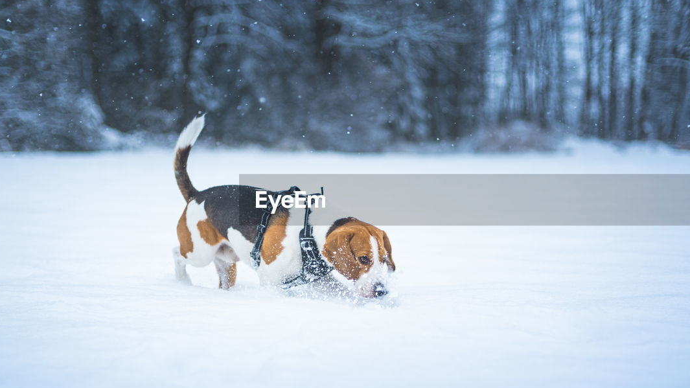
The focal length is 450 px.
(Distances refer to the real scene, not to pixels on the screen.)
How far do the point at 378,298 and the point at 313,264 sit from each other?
417 mm

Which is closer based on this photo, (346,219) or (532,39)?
(346,219)

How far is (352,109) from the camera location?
49.1 feet

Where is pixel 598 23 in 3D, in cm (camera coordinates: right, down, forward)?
(901, -603, 1558)

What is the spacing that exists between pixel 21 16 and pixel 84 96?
2.36 metres

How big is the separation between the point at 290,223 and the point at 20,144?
42.6 ft

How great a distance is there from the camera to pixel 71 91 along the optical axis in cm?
1285

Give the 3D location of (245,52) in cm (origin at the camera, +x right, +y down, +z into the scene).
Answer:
(-332, -475, 1530)

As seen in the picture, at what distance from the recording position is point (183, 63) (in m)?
15.5

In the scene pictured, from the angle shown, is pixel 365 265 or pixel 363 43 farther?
pixel 363 43

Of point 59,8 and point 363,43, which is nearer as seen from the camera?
point 59,8

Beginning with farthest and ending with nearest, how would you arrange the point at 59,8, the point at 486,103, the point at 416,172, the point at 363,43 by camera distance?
the point at 486,103 → the point at 363,43 → the point at 59,8 → the point at 416,172

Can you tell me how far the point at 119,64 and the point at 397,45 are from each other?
9471mm

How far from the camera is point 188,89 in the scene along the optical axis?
51.3ft

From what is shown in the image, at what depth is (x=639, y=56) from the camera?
15236mm

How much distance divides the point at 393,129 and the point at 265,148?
456 cm

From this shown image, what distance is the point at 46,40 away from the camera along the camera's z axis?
41.2 feet

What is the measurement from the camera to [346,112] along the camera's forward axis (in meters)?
15.0

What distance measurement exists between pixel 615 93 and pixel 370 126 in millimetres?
9493

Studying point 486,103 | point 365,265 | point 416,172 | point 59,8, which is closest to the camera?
point 365,265

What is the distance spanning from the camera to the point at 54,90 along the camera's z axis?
12.6m

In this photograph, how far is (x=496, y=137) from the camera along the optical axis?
13742 mm

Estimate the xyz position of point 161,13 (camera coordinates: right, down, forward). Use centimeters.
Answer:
(-617, -607, 1547)
